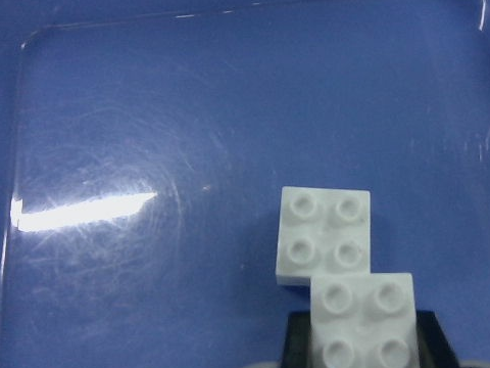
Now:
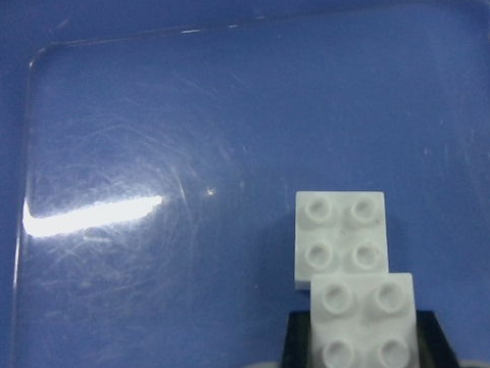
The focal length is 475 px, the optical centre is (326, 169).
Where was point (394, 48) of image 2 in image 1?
[384, 37]
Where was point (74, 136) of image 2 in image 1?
[64, 117]
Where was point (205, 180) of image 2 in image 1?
[194, 162]
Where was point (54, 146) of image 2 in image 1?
[45, 127]
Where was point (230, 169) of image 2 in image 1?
[218, 152]
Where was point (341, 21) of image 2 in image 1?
[332, 10]
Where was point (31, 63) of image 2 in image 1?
[23, 46]
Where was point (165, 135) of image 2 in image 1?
[155, 118]
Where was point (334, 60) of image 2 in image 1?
[324, 48]
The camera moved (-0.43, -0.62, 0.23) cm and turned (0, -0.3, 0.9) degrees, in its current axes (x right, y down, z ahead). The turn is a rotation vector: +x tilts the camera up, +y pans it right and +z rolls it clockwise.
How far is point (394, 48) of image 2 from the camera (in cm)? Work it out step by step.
Same point in image 1: (384, 37)
Lens distortion: small
Corrected for the turn = (384, 37) rotated by (0, 0.3, -0.9) degrees = (384, 36)
Shift in y = 36 - 48 = -12 px
Pixels from centre = 36 - 169 = -133 px
Depth = (focal length * move down - pixels from centre * move ahead) / shift = (475 * (-0.62) - (-133) * 0.23) / (-12) = (-294.5 - (-30.59)) / (-12) = -263.91 / (-12) = 22.0 cm
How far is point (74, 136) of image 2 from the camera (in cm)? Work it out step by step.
Same point in image 1: (64, 117)
Lens distortion: small
Corrected for the turn = (64, 117) rotated by (0, 0.3, -0.9) degrees = (66, 121)
Shift in y = 121 - 136 = -15 px
Pixels from centre = 121 - 169 = -48 px
Depth = (focal length * move down - pixels from centre * move ahead) / shift = (475 * (-0.62) - (-48) * 0.23) / (-15) = (-294.5 - (-11.04)) / (-15) = -283.46 / (-15) = 18.9 cm
